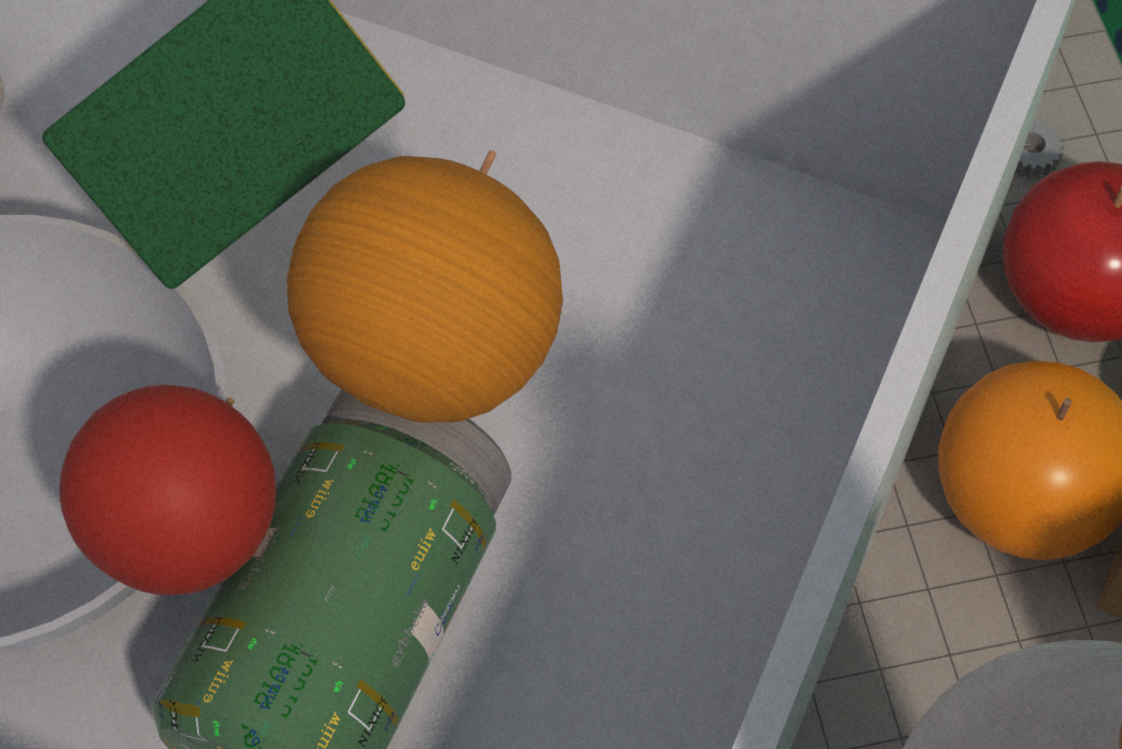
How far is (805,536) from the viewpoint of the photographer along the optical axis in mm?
637

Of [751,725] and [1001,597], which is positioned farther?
[1001,597]

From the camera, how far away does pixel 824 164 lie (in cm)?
70.2

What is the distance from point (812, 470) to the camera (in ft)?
2.132

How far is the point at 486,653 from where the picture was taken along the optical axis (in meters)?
0.617

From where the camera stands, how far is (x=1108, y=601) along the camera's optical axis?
61.8 centimetres

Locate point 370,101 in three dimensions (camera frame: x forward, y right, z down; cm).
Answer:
(59.5, -6.1, -8.7)

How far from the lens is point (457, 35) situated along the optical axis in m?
0.731

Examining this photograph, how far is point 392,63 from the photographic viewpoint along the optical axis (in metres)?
0.738

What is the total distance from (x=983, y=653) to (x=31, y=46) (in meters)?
0.435

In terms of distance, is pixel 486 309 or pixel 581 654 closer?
pixel 486 309

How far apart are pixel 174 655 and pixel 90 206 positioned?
0.187 meters

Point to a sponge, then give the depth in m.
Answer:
[222,125], 0.592 m

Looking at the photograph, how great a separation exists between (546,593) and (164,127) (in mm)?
198

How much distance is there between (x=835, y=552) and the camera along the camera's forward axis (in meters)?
0.453

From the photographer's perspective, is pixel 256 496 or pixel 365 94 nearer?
pixel 256 496

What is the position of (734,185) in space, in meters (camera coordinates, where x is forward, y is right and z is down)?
(0.709, 0.066, -0.072)

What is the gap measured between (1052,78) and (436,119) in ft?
0.798
